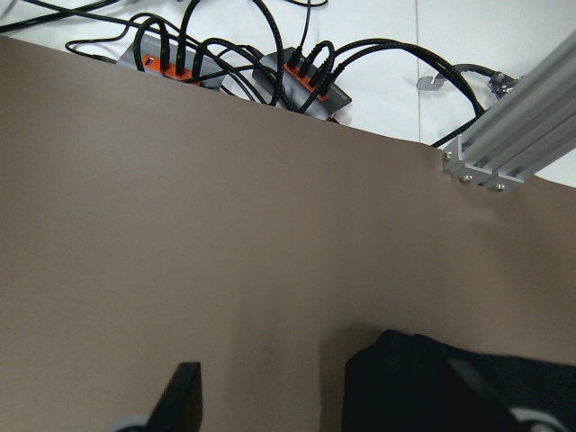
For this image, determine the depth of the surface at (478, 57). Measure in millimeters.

583 mm

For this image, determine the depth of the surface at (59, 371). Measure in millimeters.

237 mm

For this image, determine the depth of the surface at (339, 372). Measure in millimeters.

278 mm

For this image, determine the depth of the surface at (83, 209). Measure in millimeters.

285 mm

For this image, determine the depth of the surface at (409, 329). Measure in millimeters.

305 mm

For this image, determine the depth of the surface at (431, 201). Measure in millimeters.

366 mm

